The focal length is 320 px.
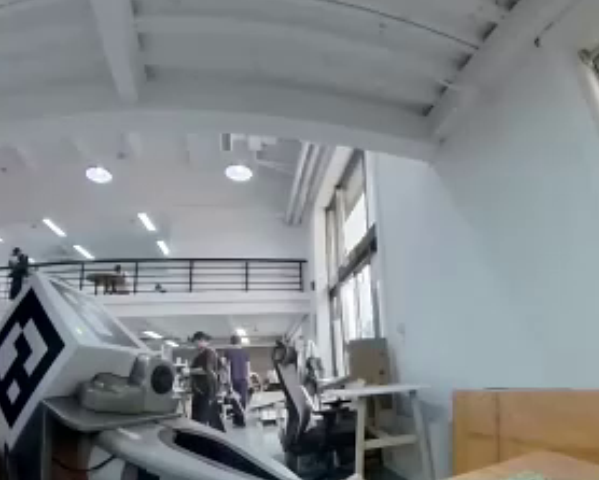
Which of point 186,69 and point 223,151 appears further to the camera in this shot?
point 223,151

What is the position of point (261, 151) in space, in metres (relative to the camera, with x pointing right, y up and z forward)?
(-0.724, 1.651, 6.520)

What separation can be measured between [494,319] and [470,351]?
294 millimetres

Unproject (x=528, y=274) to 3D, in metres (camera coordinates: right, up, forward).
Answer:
(1.082, -0.110, 1.315)

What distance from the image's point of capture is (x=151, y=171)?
21.466ft

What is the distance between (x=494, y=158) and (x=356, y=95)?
1088mm

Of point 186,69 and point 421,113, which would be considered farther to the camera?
point 421,113

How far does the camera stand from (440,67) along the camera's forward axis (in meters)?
2.07

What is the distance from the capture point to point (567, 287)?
3.496ft

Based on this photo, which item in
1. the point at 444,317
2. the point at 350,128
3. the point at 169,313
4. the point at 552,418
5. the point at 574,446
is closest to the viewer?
the point at 574,446

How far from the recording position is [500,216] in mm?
1592

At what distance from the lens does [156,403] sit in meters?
0.18

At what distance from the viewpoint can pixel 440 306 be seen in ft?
6.88

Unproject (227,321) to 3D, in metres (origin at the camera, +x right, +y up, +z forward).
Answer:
(-1.356, -1.432, 6.034)

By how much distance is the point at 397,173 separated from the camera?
315.4 centimetres

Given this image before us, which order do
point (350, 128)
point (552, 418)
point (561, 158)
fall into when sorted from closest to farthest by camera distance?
point (552, 418), point (561, 158), point (350, 128)

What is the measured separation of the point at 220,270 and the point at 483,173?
521.3cm

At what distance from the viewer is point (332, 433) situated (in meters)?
1.94

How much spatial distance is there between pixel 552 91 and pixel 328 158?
15.249 ft

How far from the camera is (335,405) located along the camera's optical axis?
2281mm

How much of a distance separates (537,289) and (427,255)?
1.16 m

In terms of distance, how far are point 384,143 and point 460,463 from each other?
7.276 feet

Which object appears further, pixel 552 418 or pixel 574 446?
pixel 552 418
